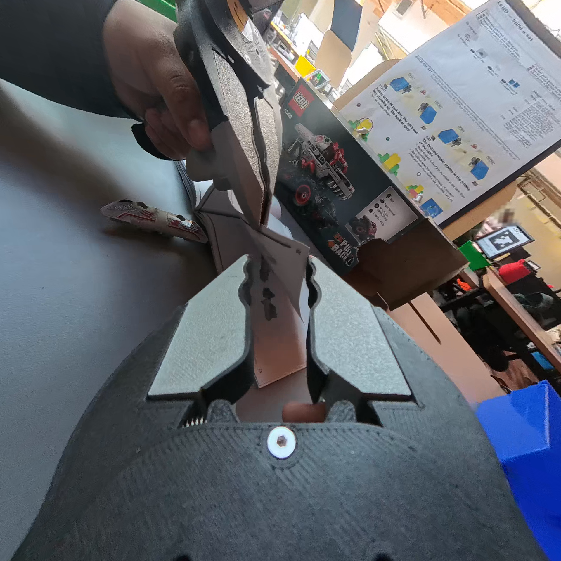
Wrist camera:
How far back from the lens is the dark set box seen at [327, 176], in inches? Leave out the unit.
13.5
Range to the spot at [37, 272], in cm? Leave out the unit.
14.4
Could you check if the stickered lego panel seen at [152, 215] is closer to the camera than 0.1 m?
no
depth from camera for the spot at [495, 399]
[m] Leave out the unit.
0.416
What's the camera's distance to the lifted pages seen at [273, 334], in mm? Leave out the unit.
230
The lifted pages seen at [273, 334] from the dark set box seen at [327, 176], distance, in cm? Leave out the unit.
24.6
